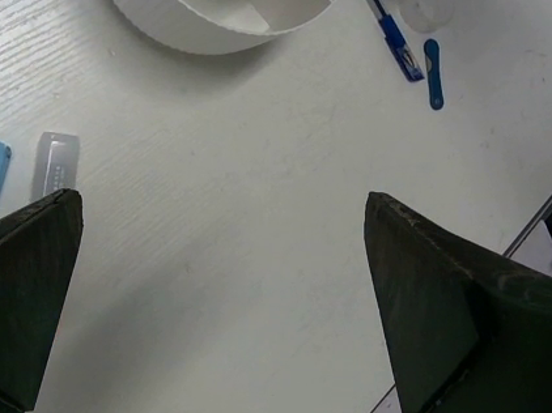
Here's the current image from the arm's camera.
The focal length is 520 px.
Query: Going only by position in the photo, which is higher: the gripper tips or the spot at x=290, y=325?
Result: The gripper tips.
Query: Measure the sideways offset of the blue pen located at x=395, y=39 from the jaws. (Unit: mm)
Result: 137 millimetres right.
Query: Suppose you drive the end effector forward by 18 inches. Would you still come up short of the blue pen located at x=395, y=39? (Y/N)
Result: N.
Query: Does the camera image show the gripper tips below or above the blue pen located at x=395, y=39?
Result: Below.
